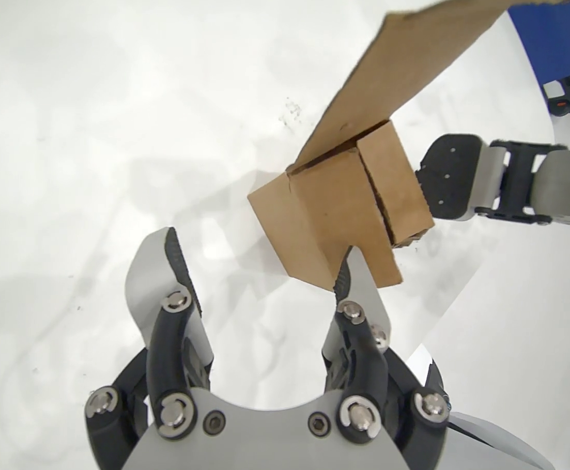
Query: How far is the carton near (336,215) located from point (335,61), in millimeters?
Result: 180
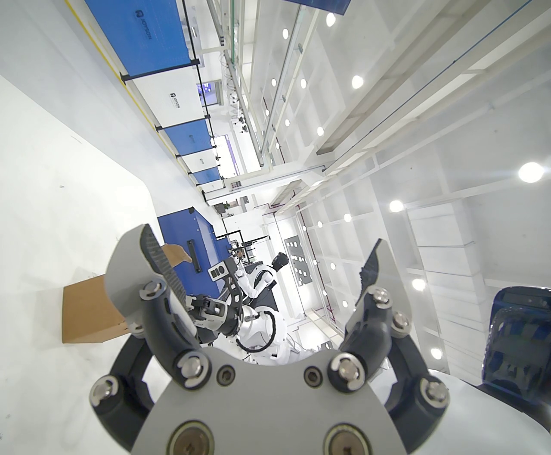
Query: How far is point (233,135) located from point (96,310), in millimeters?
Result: 6430
